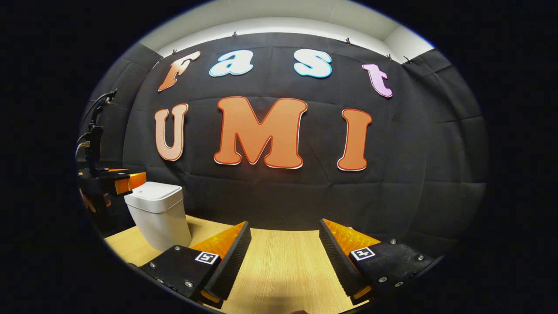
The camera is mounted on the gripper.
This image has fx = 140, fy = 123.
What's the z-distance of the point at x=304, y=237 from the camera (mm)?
591
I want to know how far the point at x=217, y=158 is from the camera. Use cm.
54.8
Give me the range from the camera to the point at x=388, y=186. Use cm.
55.8
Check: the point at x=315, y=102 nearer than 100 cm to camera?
Yes
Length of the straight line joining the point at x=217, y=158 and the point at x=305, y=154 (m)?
0.364
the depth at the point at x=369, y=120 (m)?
0.535
